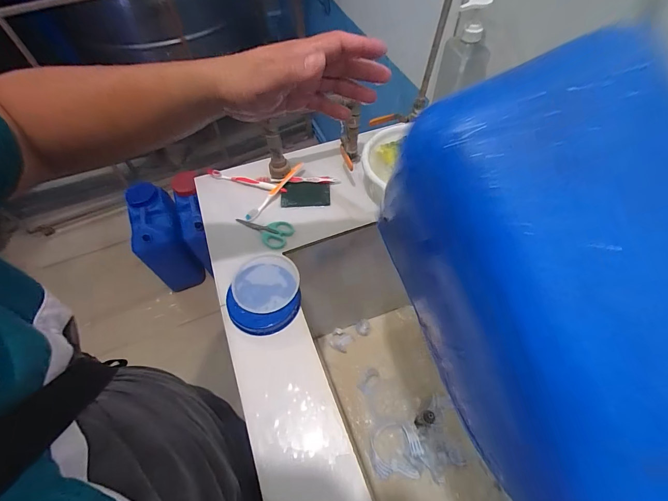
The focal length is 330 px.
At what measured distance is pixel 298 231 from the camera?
641 mm

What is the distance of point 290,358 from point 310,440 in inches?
4.58

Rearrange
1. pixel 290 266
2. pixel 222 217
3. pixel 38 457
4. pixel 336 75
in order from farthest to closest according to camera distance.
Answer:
1. pixel 222 217
2. pixel 290 266
3. pixel 336 75
4. pixel 38 457

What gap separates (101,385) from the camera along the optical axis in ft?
1.02

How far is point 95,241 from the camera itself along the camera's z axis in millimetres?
1766

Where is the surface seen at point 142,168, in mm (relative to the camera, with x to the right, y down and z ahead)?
(-1107, -474, 1883)

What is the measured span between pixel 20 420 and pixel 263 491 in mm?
303

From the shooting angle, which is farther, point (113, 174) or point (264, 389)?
point (113, 174)

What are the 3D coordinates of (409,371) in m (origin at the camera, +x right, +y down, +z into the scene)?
(0.204, 0.326, 0.876)

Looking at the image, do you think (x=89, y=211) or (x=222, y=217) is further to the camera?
(x=89, y=211)

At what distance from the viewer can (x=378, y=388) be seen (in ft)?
2.84

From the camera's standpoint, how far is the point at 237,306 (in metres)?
0.53

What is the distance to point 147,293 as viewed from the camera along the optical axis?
156.5cm

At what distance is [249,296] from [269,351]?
0.09 meters

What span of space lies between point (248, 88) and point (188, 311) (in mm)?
1417

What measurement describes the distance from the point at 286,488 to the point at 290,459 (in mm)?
32

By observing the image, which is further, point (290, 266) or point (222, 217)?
point (222, 217)

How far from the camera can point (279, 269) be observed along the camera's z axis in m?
0.57

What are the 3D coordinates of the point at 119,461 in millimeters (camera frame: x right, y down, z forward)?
(-175, 173, 267)

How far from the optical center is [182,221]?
1.33 m

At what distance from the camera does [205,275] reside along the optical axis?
151.2cm

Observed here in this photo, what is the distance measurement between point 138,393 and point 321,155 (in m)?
0.60

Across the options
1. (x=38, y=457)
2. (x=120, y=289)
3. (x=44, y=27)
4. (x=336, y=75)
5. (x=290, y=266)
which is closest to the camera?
(x=38, y=457)
